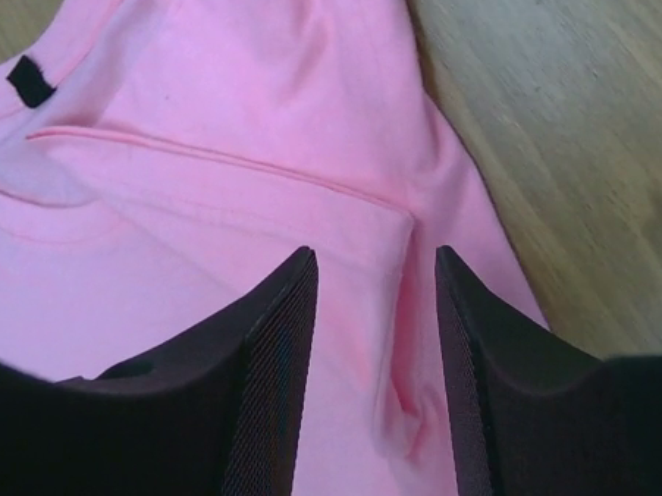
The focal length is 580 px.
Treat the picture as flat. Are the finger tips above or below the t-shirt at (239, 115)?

Below

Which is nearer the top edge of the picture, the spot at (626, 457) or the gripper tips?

The gripper tips

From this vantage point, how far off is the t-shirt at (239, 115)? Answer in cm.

Approximately 21.4 centimetres

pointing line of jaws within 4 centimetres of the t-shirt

No

